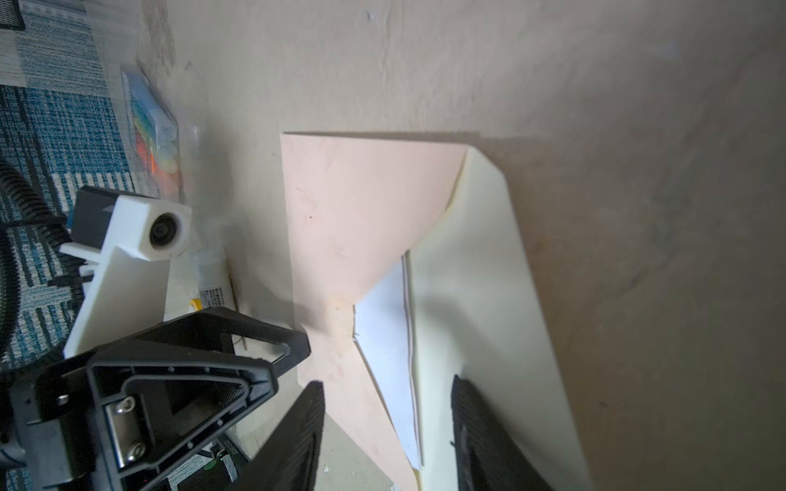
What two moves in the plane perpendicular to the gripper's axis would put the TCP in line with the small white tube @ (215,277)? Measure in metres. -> left: 0.149 m, then down: 0.047 m
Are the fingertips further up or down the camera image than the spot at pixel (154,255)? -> down
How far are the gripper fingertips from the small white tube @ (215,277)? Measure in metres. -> around 0.212 m
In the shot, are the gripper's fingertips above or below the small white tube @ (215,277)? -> below
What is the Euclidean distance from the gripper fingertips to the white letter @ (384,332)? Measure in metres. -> around 0.034 m
